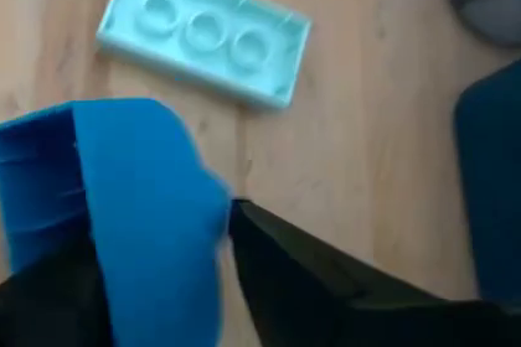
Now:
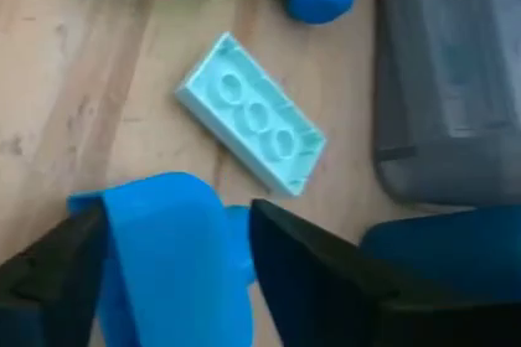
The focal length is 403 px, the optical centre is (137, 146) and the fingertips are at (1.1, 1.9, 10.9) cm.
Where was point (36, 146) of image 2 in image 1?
[31, 97]
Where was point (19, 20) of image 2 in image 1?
out of view
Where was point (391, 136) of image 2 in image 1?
out of view
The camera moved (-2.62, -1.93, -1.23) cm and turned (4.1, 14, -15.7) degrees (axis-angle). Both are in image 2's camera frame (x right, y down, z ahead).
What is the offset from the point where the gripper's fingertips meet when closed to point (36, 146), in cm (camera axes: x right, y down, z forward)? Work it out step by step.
In image 1: (31, 97)
Lens distortion: small
Corrected for the turn = (31, 97) rotated by (-4.1, -14, 15.7) degrees = (-65, 79)
Shift in x = -65 - 36 = -101 px
Pixels from centre = -65 - 137 = -202 px
Depth = (focal length · move right - pixels from centre · move ahead) / shift = (403 · (-2.62) - (-202) · (-1.23)) / (-101) = (-1055.86 - 248.46) / (-101) = -1304.32 / (-101) = 12.9 cm
Right of the camera = (x - centre x) · depth / focal length = (36 - 137) · 12.9 / 403 = -3.2 cm
Down from the camera = (y - centre y) · depth / focal length = (146 - 146) · 12.9 / 403 = 0.0 cm
From the fingertips = (right, down, depth) - fingertips = (-3.2, 0.0, 12.9) - (1.1, 1.9, 10.9) = (-4.3, -1.9, 2.0) cm
Between the fingers? no
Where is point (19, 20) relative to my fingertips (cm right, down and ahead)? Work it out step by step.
In image 1: out of view, so can't triangulate
Depth by eye ≈ 13.2 cm
Right of the camera = (x - centre x) · depth / focal length = (19 - 137) · 13.2 / 403 = -3.9 cm
Down from the camera = (y - centre y) · depth / focal length = (20 - 146) · 13.2 / 403 = -4.1 cm
From the fingertips = (right, down, depth) - fingertips = (-3.9, -4.1, 13.2) - (1.1, 1.9, 10.9) = (-5.0, -6.0, 2.3) cm
Between the fingers? no
